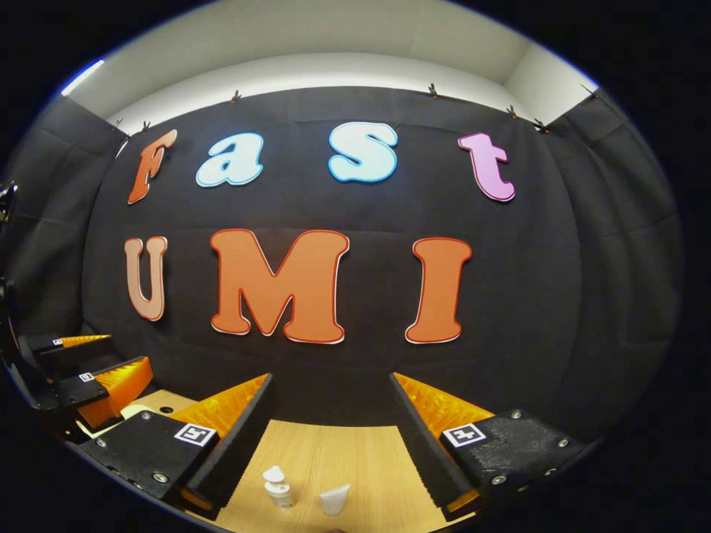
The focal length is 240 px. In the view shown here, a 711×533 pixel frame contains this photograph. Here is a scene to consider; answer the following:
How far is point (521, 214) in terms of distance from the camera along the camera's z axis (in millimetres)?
630

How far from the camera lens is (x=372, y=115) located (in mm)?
622

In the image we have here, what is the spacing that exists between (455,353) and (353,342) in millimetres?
293

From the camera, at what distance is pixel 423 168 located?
612 mm

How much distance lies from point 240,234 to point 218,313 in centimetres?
24.6

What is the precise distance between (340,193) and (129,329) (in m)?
0.82

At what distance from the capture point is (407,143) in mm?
614

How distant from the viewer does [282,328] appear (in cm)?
56.7

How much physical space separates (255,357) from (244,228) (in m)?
0.39

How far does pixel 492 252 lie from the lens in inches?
24.16

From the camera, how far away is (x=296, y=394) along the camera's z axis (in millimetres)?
569

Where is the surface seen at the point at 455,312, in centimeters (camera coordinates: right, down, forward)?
(26.9, 12.8, 59.6)

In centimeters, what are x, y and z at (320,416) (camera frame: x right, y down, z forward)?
(-8.9, 49.1, 57.6)

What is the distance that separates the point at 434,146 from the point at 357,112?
26.0 cm

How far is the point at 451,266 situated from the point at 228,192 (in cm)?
63.7

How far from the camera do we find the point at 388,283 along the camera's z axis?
0.59 m

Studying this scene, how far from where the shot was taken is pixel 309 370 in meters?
0.57

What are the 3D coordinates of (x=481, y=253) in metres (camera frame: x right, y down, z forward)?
(0.350, -0.049, 0.610)
